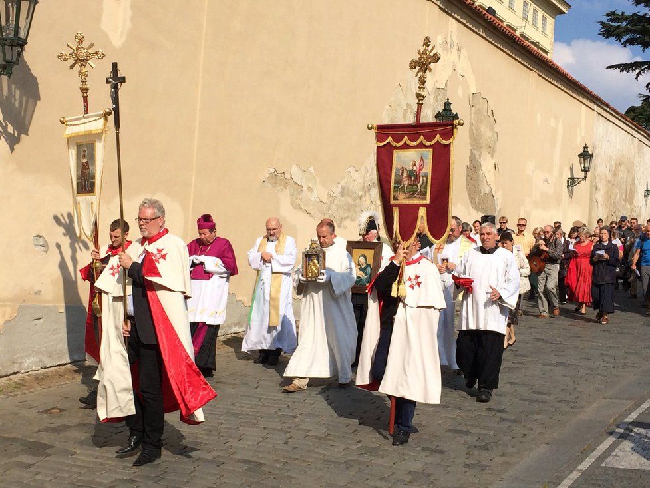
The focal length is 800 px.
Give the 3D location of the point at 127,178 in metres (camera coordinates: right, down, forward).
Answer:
(-2.45, -0.81, 9.90)

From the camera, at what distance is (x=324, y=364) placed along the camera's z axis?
8.50m

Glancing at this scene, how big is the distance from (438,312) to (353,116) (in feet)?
27.4

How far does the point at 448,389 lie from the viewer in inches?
345

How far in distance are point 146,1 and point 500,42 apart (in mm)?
13148

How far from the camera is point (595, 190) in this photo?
96.0 feet

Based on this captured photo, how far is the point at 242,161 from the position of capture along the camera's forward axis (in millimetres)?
11835

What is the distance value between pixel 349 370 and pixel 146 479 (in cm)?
356

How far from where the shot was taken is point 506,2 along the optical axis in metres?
43.6

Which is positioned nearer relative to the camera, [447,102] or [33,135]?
[33,135]

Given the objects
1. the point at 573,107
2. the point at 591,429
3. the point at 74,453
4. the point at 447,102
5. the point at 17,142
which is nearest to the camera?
the point at 74,453

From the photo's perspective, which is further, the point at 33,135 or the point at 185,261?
the point at 33,135

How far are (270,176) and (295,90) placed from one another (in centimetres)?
158

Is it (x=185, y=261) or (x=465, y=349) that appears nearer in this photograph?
(x=185, y=261)

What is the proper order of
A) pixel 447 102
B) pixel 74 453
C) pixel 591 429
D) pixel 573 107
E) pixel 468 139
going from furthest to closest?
pixel 573 107
pixel 468 139
pixel 447 102
pixel 591 429
pixel 74 453

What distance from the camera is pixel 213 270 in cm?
902

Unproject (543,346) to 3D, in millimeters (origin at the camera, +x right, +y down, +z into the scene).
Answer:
(3188, 1497, 11665)

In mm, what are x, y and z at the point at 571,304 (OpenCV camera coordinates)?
(5429, 1335, 17612)

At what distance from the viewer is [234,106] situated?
1161 centimetres

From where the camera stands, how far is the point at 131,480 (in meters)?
5.39

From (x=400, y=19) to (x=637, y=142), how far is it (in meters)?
22.4

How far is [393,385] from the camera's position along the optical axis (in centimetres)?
670

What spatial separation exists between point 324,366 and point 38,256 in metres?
3.33
